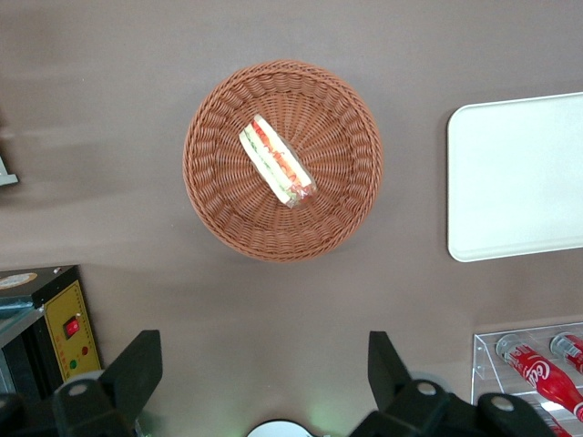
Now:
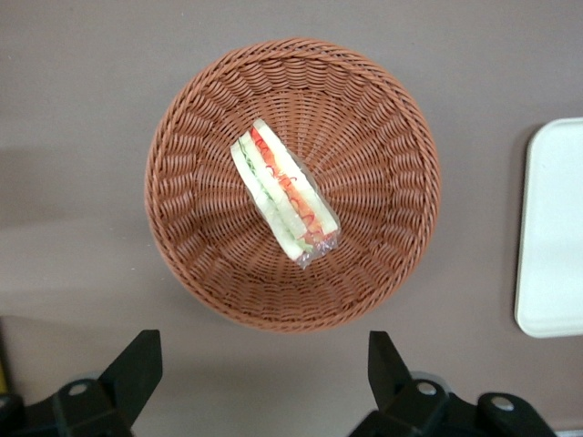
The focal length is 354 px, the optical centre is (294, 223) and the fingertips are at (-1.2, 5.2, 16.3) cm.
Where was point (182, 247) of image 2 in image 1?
[209, 205]
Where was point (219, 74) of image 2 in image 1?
[230, 86]
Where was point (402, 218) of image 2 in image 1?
[359, 179]
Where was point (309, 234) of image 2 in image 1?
[294, 186]
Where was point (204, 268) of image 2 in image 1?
[224, 220]
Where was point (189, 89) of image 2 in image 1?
[211, 97]
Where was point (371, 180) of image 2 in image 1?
[337, 153]
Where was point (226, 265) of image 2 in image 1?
[239, 218]
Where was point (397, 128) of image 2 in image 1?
[352, 117]
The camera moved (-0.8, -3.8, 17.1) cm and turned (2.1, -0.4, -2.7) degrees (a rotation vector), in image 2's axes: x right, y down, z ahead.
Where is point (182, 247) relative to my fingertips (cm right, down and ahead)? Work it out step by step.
In image 1: (209, 205)
Lens distortion: small
With the camera's turn undone = (209, 205) rotated by (-2.1, 0.4, 2.7) degrees = (212, 214)
Disparity in y = 214 - 247 = -33 px
Pixels from centre = 214 - 223 = -9 px
Depth = (focal length × move down - pixels from centre × move ahead) / disparity = (354 × (-3.8) - (-9) × 17.1) / (-33) = (-1345.2 - (-153.9)) / (-33) = -1191.3 / (-33) = 36.1 cm
Right of the camera = (x - centre x) × depth / focal length = (182 - 294) × 36.1 / 354 = -11.4 cm
Down from the camera = (y - centre y) × depth / focal length = (247 - 223) × 36.1 / 354 = 2.4 cm
From the fingertips = (right, down, depth) - fingertips = (-11.4, 2.4, 36.1) - (-1.2, 5.2, 16.3) = (-10.2, -2.8, 19.8) cm
Between the fingers? no
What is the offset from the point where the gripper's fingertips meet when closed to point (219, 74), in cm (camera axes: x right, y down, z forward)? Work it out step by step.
In image 1: (230, 86)
Lens distortion: small
With the camera's turn undone = (230, 86) rotated by (-2.1, 0.4, 2.7) degrees = (240, 98)
Disparity in y = 98 - 74 = 24 px
Pixels from centre = 98 - 223 = -125 px
Depth = (focal length × move down - pixels from centre × move ahead) / disparity = (354 × (-3.8) - (-125) × 17.1) / 24 = (-1345.2 - (-2137.5)) / 24 = 792.3 / 24 = 33.0 cm
Right of the camera = (x - centre x) × depth / focal length = (219 - 294) × 33.0 / 354 = -7.0 cm
Down from the camera = (y - centre y) × depth / focal length = (74 - 223) × 33.0 / 354 = -13.9 cm
From the fingertips = (right, down, depth) - fingertips = (-7.0, -13.9, 33.0) - (-1.2, 5.2, 16.3) = (-5.8, -19.1, 16.7) cm
Between the fingers? no
